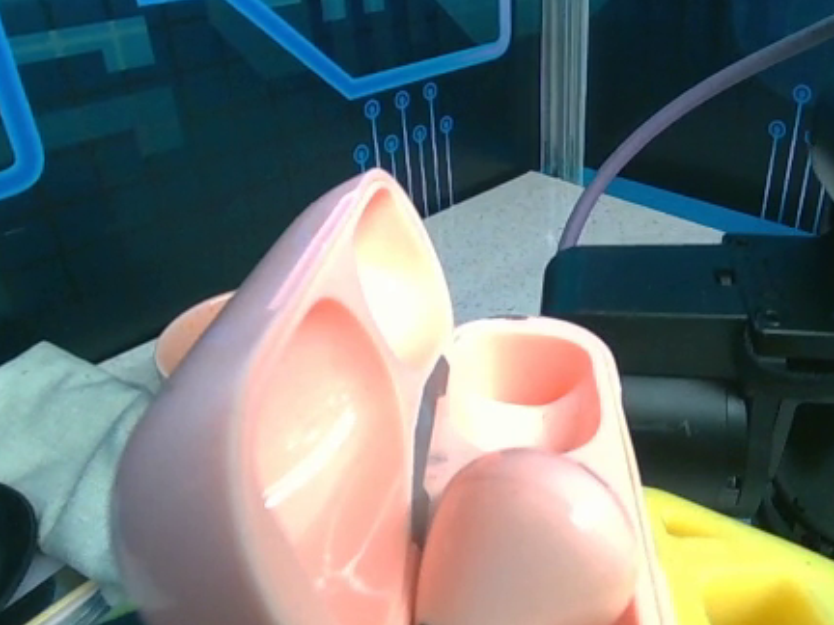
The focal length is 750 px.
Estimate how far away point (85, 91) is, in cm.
50.8
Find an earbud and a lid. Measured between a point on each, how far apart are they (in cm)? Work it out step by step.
Earbud: pixel (531, 539), depth ~ 5.8 cm
Lid: pixel (346, 301), depth ~ 7.1 cm
Difference across the image ~ 2.4 cm
Depth difference = 7.1 - 5.8 = 1.3 cm
Straight-line distance = sqrt(difference across the image**2 + depth difference**2) = sqrt(2.4**2 + 1.3**2) = 2.7 cm
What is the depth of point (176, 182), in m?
0.58
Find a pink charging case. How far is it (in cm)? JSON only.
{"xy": [265, 546], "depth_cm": 5.1}
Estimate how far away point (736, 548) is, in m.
0.07
